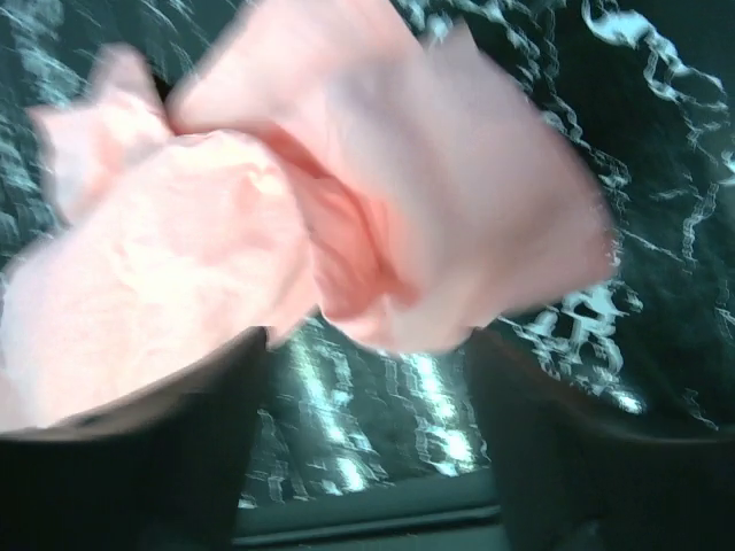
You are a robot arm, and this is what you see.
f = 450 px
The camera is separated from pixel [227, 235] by 32 centimetres.
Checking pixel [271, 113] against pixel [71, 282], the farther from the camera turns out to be pixel [71, 282].
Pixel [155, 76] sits 37 centimetres from the camera.
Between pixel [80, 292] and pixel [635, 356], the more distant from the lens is pixel [80, 292].
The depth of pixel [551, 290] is 26 centimetres.
